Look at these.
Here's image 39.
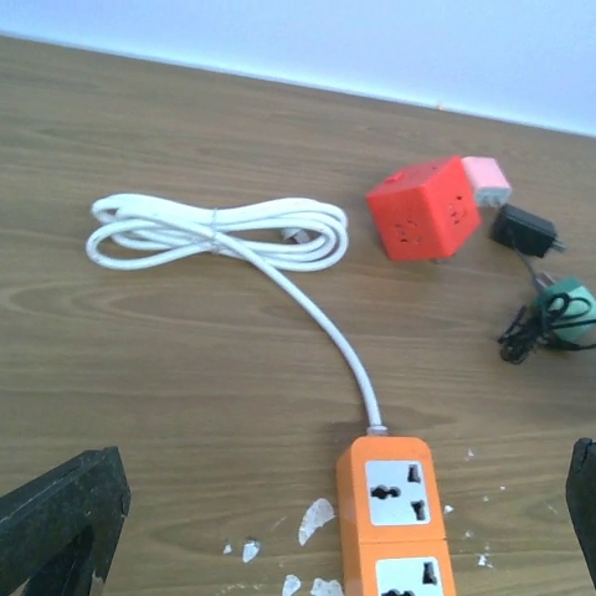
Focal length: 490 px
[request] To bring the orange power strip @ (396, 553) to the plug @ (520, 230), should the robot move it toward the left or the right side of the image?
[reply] Right
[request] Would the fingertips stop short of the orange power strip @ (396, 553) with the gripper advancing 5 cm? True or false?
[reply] True
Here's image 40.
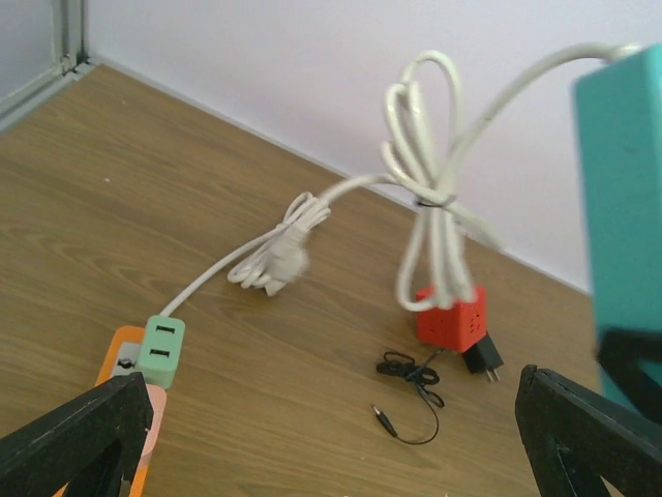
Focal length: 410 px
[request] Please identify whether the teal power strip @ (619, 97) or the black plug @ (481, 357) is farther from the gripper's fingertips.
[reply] The black plug
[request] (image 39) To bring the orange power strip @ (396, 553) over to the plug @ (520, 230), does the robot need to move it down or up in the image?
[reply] Up
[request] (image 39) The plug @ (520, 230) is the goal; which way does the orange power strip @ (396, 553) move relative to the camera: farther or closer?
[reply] Farther
